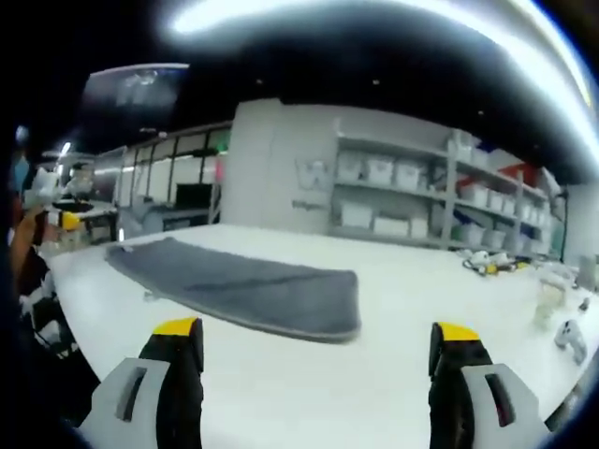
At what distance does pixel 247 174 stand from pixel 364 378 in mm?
3003

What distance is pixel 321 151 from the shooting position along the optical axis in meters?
2.75

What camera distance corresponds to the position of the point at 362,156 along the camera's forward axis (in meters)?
2.62

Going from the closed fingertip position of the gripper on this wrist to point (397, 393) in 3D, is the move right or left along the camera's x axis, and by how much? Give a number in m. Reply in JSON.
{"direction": "right", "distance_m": 0.080}

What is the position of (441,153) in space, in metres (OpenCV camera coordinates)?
(1.567, -0.967, 1.899)

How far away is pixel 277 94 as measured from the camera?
2.52 metres

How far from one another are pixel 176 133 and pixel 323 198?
375.9cm

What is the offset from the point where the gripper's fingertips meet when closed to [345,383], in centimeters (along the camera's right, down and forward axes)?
(2.5, 10.8, 4.0)

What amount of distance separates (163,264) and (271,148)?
2756 mm

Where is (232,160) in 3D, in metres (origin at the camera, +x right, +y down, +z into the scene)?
(-1.220, -1.125, 2.740)

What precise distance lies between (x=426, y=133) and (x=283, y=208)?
2.59 m

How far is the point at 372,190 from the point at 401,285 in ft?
7.96

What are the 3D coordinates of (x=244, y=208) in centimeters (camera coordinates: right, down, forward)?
(-101.4, -38.3, 286.9)

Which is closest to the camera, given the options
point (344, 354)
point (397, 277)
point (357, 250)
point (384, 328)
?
point (344, 354)

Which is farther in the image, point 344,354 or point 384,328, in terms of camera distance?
point 384,328

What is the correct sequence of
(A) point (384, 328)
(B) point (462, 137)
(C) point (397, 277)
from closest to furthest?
(A) point (384, 328)
(C) point (397, 277)
(B) point (462, 137)

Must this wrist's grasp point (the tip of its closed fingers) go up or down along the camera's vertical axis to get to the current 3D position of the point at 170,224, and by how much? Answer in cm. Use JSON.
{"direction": "up", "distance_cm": 17.1}

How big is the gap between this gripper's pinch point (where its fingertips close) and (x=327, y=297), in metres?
0.25

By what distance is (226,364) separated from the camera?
0.17m

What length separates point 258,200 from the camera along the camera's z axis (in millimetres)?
2864

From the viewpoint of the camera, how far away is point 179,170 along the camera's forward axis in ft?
11.67

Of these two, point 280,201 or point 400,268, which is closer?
point 400,268

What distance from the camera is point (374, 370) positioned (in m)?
0.19

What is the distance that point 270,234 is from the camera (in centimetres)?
106.8

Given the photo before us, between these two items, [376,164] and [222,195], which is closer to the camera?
[376,164]

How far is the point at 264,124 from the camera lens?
105.63 inches

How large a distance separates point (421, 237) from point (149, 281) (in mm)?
2655
